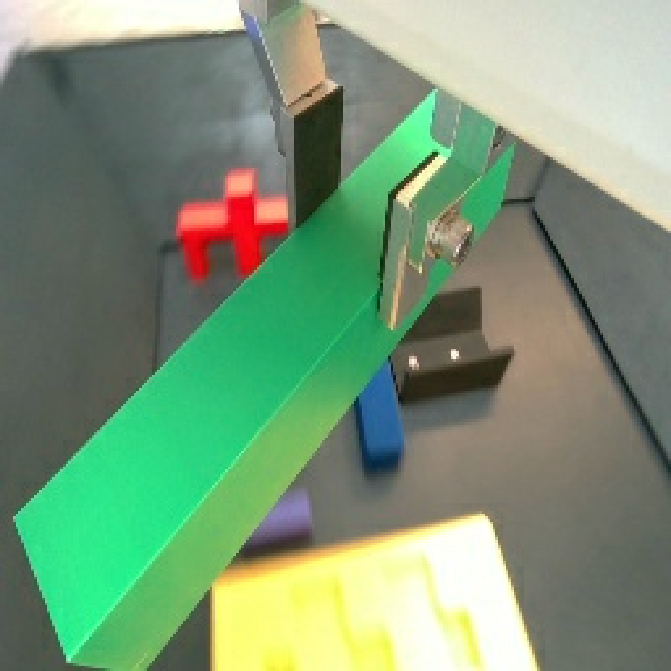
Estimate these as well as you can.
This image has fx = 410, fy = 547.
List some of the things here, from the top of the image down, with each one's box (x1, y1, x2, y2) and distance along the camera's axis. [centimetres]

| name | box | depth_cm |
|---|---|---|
| red plastic block | [176, 168, 288, 280] | 49.1 |
| black metal bracket | [391, 288, 514, 401] | 48.6 |
| blue block | [354, 362, 404, 472] | 41.3 |
| purple cylinder | [244, 490, 312, 550] | 36.9 |
| yellow block | [212, 516, 537, 671] | 31.8 |

